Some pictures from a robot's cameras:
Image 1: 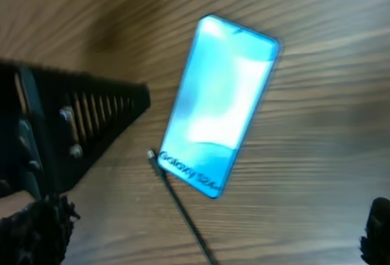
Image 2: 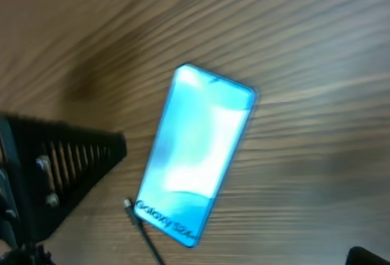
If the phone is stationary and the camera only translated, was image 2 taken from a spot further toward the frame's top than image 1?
Yes
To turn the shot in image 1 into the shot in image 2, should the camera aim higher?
Yes
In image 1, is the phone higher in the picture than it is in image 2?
Yes
